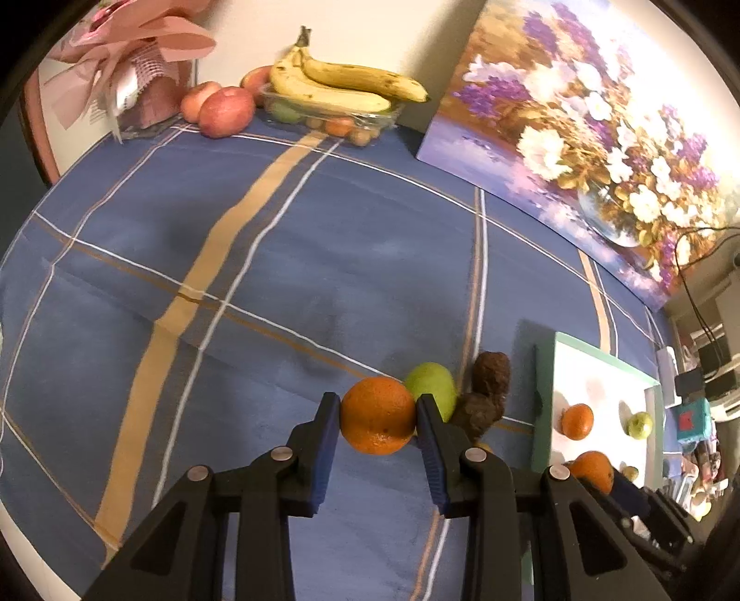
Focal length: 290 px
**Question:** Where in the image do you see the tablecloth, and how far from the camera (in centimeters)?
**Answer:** (277, 286), 20.8 cm

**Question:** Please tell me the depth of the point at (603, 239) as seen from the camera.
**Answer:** It's about 33.3 cm away.

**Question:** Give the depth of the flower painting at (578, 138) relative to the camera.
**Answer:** Roughly 24.0 cm.

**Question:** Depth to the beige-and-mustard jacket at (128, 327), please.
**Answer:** This photo doesn't show any beige-and-mustard jacket.

